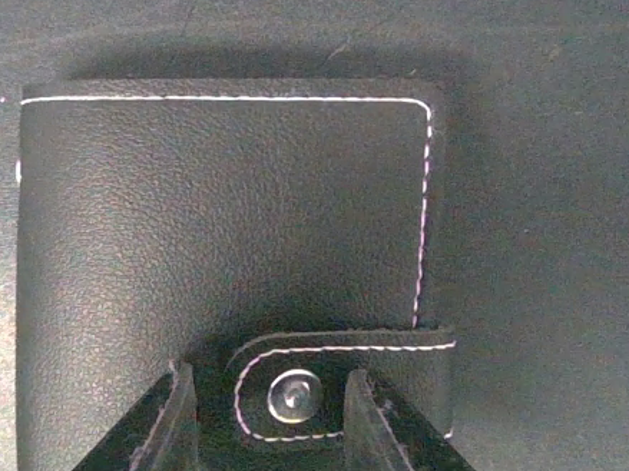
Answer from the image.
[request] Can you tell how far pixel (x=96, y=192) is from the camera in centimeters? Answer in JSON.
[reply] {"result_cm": 9.5}
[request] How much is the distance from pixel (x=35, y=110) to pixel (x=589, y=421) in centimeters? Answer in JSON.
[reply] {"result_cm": 12.1}
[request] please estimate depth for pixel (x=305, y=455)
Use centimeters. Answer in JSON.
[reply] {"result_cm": 10.0}
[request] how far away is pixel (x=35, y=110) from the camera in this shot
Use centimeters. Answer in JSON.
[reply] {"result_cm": 9.6}
